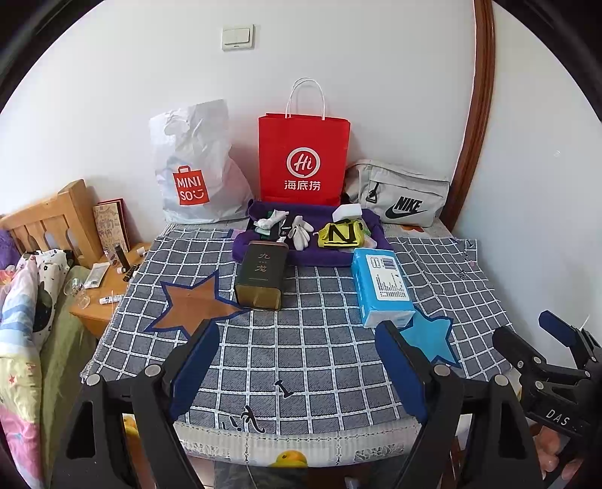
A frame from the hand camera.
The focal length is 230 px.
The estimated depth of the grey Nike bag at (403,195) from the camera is 0.599 meters.
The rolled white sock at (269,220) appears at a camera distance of 0.544 meters.
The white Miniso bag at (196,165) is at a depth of 0.450 meters.
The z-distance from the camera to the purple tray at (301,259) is 0.482 meters.
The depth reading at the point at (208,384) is 0.289 meters.
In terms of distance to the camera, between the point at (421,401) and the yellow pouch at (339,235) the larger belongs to the yellow pouch at (339,235).
